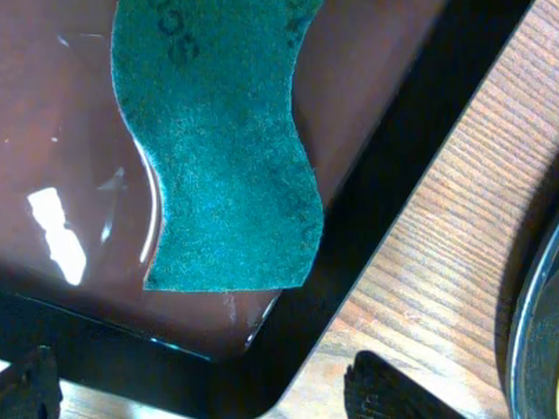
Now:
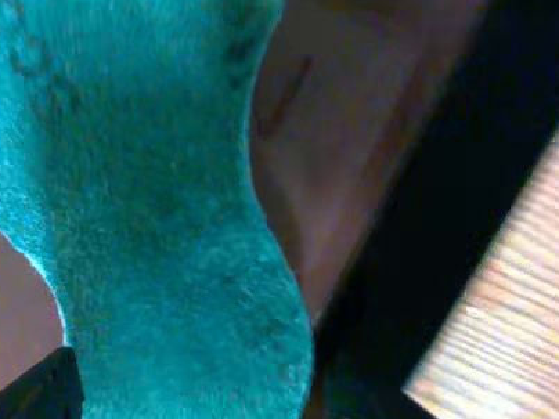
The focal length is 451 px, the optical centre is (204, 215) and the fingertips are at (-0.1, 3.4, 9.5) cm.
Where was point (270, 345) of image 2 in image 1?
[297, 216]
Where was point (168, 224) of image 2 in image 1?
[242, 132]
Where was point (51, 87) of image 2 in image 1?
[182, 41]
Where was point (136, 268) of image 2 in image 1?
[221, 158]
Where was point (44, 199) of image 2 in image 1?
[168, 112]
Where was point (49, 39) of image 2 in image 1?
[183, 12]
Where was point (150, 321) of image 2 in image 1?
[226, 194]
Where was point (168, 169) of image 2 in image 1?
[246, 96]
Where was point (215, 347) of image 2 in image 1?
[263, 216]
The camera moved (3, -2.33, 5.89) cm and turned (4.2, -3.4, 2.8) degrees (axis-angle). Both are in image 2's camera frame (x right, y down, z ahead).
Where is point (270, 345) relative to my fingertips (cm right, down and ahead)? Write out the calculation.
In image 1: (297, 216)
Lens distortion: small
Corrected for the turn = (297, 216) rotated by (-4.2, 3.4, -2.8) degrees = (326, 244)
Parallax in y = 244 - 345 = -101 px
Pixels from centre = 244 - 215 = 29 px
Depth = (focal length * move down - pixels from centre * move ahead) / parallax = (451 * (-2.33) - 29 * 5.89) / (-101) = (-1050.83 - 170.81) / (-101) = -1221.64 / (-101) = 12.1 cm
Right of the camera = (x - centre x) * depth / focal length = (270 - 204) * 12.1 / 451 = 1.8 cm
Down from the camera = (y - centre y) * depth / focal length = (345 - 215) * 12.1 / 451 = 3.5 cm
Offset = (right, down, depth) - fingertips = (1.8, 3.5, 12.1) - (-0.1, 3.4, 9.5) = (1.9, 0.1, 2.6) cm
Between the fingers? no
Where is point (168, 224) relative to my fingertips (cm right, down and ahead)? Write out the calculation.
In image 1: (242, 132)
Lens distortion: small
Corrected for the turn = (242, 132) rotated by (-4.2, 3.4, -2.8) degrees = (265, 163)
Parallax in x = 265 - 168 = 97 px
Pixels from centre = 265 - 204 = 61 px
Depth = (focal length * move right - pixels from centre * move ahead) / parallax = (451 * 3 - 61 * 5.89) / 97 = (1353 - 359.29) / 97 = 993.71 / 97 = 10.2 cm
Right of the camera = (x - centre x) * depth / focal length = (168 - 204) * 10.2 / 451 = -0.8 cm
Down from the camera = (y - centre y) * depth / focal length = (224 - 215) * 10.2 / 451 = 0.2 cm
Offset = (right, down, depth) - fingertips = (-0.8, 0.2, 10.2) - (-0.1, 3.4, 9.5) = (-0.7, -3.2, 0.7) cm
Between the fingers? no
